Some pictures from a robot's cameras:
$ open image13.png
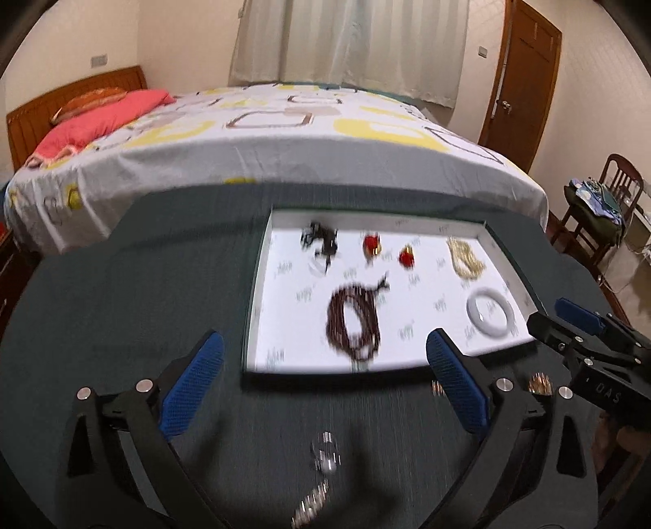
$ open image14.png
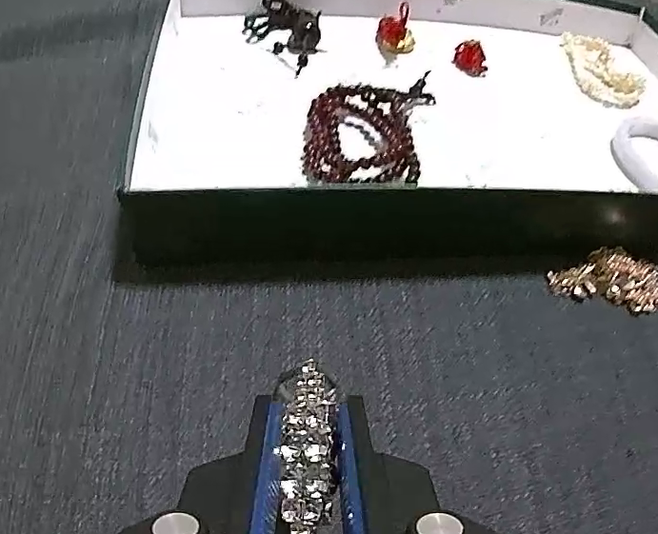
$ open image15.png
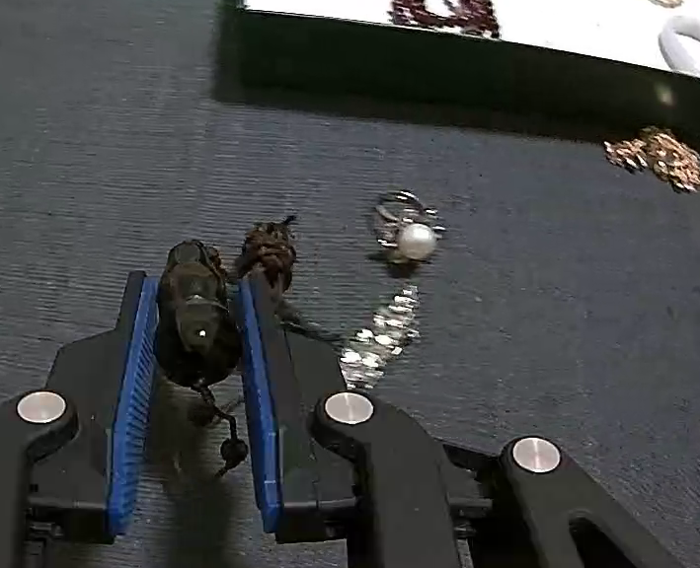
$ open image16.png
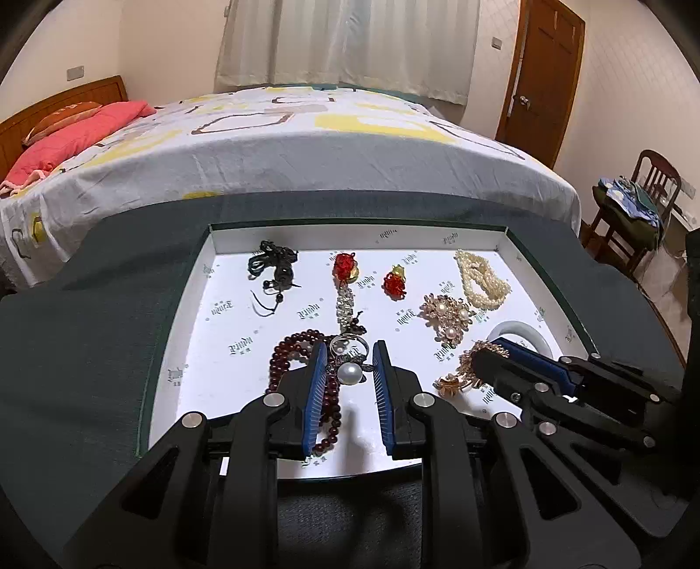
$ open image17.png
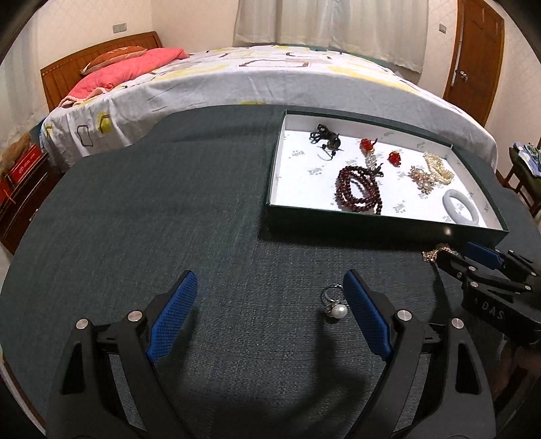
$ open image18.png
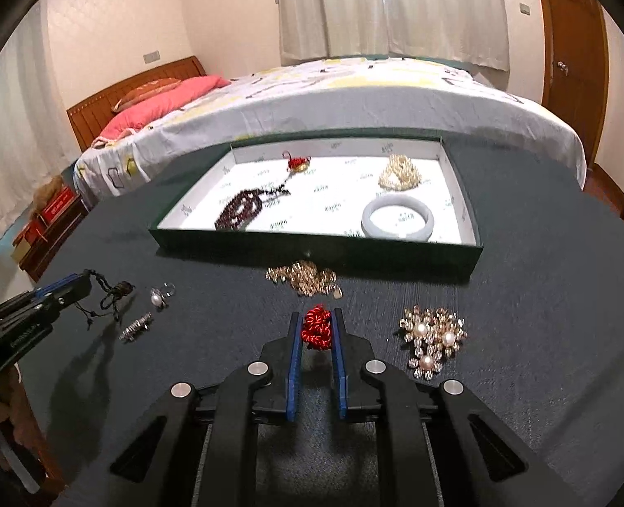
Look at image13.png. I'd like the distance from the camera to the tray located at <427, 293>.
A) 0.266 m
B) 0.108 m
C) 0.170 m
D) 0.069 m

A

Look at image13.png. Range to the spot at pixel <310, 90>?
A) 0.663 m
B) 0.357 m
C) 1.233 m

C

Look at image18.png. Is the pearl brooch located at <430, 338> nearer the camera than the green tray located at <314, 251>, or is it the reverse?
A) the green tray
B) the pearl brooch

B

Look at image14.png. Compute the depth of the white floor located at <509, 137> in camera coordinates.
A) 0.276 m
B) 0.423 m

A

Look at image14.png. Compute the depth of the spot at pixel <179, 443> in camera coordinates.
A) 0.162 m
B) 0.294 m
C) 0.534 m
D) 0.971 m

A

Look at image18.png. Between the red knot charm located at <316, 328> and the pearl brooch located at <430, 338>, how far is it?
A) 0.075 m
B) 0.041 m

A

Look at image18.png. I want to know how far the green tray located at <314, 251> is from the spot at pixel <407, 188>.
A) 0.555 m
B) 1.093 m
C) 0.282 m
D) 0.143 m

D

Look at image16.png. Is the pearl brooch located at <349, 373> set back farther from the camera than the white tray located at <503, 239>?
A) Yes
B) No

B

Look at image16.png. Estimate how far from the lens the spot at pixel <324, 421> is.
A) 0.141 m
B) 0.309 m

A

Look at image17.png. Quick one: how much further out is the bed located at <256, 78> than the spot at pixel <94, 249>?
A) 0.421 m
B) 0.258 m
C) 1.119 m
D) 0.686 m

B

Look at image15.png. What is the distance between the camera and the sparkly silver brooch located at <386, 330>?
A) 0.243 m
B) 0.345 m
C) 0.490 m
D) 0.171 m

D

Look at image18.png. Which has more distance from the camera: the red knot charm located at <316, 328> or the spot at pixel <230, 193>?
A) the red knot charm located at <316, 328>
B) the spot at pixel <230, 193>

B

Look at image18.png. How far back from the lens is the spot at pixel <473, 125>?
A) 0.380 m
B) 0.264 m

A

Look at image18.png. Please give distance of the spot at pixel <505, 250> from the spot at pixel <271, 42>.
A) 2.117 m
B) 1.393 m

A

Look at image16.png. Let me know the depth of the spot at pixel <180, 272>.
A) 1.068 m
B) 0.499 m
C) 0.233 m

C

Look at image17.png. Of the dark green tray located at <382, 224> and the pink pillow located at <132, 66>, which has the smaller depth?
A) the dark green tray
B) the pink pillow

A

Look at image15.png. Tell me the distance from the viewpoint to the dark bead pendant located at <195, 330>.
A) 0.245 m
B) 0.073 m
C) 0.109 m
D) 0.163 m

C

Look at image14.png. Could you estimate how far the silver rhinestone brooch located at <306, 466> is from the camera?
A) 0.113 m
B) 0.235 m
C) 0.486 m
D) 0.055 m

A

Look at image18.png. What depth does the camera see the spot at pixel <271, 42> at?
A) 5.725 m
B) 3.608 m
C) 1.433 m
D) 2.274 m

C

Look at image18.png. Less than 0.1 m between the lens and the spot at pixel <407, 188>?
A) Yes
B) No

B

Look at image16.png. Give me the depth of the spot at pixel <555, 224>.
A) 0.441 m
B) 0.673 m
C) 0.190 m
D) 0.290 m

A

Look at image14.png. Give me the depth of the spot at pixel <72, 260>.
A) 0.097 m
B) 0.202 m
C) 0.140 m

B

